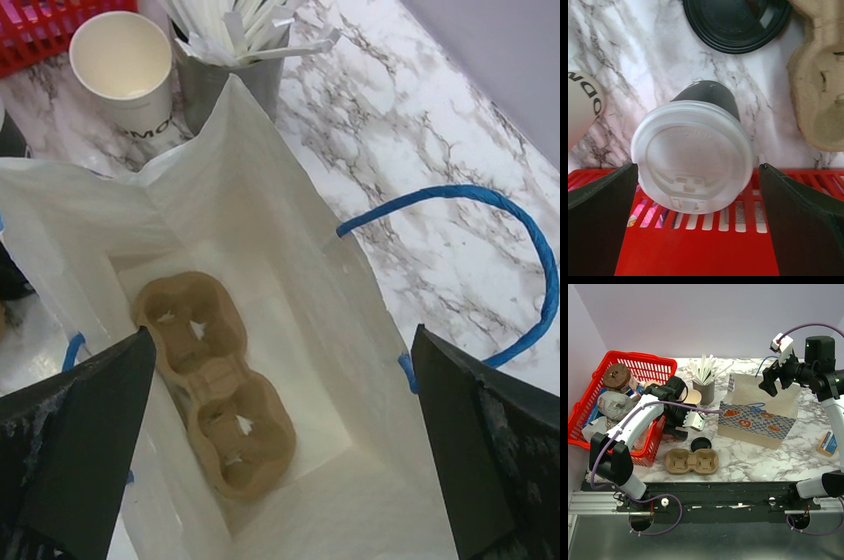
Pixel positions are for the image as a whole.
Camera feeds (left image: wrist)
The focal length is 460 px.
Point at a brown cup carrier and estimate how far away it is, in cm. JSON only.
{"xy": [217, 398], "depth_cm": 42.5}
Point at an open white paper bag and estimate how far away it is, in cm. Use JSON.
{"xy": [309, 293], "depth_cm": 33.5}
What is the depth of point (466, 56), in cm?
57.7
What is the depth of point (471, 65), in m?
0.579
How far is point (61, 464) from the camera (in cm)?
9.2
